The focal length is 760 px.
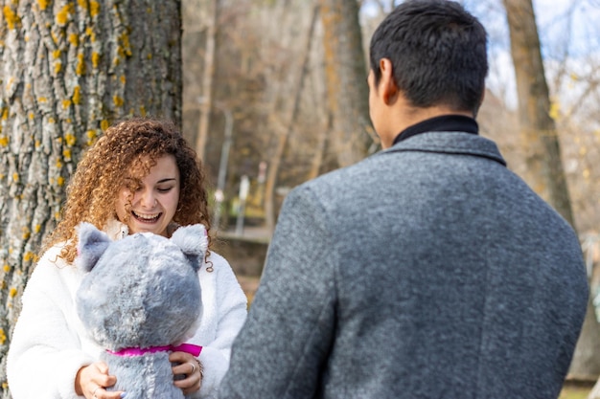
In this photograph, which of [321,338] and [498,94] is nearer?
[321,338]

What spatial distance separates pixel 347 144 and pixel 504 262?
6302 millimetres

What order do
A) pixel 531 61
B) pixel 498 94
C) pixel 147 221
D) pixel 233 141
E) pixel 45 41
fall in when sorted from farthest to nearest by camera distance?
1. pixel 233 141
2. pixel 498 94
3. pixel 531 61
4. pixel 45 41
5. pixel 147 221

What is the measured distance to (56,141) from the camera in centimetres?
317

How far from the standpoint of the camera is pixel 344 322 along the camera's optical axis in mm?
1616

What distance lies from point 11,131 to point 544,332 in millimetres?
2384

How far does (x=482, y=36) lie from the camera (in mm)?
1786

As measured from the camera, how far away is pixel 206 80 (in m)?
21.7

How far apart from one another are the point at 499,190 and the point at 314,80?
29.5 metres

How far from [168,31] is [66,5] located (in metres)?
0.47

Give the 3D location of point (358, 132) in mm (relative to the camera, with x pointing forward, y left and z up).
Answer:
(7793, -604, 687)

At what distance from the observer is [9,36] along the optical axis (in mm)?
3260

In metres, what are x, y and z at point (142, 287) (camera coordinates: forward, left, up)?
(2.00, 0.41, -0.23)

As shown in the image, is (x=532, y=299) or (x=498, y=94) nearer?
(x=532, y=299)

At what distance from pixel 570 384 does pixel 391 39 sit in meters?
10.2

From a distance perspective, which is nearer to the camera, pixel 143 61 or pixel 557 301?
pixel 557 301

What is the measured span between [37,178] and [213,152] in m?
34.6

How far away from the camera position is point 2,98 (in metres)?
3.24

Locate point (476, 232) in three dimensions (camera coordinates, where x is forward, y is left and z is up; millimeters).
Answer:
(1657, -385, -73)

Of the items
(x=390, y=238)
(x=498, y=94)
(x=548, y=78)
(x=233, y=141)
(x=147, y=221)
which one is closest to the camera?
(x=390, y=238)

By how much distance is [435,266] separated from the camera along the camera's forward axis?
162 centimetres

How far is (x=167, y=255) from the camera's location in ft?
6.79

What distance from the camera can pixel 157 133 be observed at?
265cm
